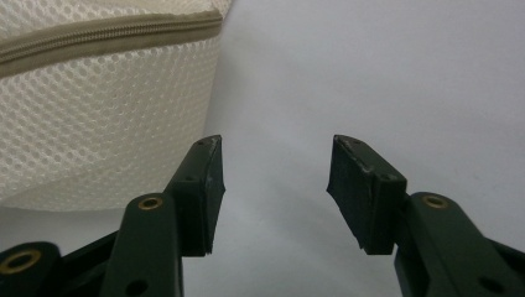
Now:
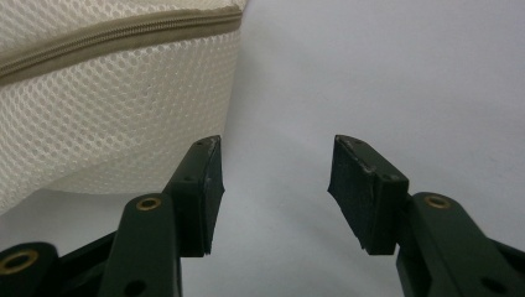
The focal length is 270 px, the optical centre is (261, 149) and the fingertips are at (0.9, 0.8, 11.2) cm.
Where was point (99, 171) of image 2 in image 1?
[60, 187]
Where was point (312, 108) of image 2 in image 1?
[302, 112]
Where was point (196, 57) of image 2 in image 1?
[168, 66]
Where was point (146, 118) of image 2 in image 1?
[112, 130]
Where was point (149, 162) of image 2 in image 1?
[116, 178]
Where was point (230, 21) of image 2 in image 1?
[208, 27]
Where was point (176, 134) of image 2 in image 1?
[146, 148]
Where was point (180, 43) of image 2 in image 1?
[151, 50]
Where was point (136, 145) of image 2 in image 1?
[101, 160]
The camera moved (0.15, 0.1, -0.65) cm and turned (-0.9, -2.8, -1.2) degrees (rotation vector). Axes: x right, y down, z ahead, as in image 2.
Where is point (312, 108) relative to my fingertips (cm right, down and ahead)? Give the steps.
Match in image 1: (302, 112)
Lens distortion: small
With the camera's turn undone = (302, 112) rotated by (0.9, 2.8, 1.2) degrees = (317, 108)
Parallax in x = 317 − 312 = 5 px, too small to triangulate
Depth by eye ≈ 18.5 cm
Right of the camera = (x − centre x) × depth ÷ focal length = (312 − 261) × 18.5 ÷ 270 = 3.5 cm
Down from the camera = (y − centre y) × depth ÷ focal length = (108 − 149) × 18.5 ÷ 270 = -2.8 cm
Offset = (right, down, depth) − fingertips = (3.5, -2.8, 18.5) − (0.9, 0.8, 11.2) = (2.6, -3.6, 7.3) cm
Between the fingers? no
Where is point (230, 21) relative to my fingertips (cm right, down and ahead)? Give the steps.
Match in image 1: (208, 27)
Lens distortion: small
With the camera's turn undone = (208, 27) rotated by (0.9, 2.8, 1.2) degrees = (224, 22)
Parallax in x = 224 − 230 = -6 px, too small to triangulate
Depth by eye ≈ 13.7 cm
Right of the camera = (x − centre x) × depth ÷ focal length = (230 − 261) × 13.7 ÷ 270 = -1.6 cm
Down from the camera = (y − centre y) × depth ÷ focal length = (21 − 149) × 13.7 ÷ 270 = -6.5 cm
Offset = (right, down, depth) − fingertips = (-1.6, -6.5, 13.7) − (0.9, 0.8, 11.2) = (-2.5, -7.3, 2.5) cm
Between the fingers? no
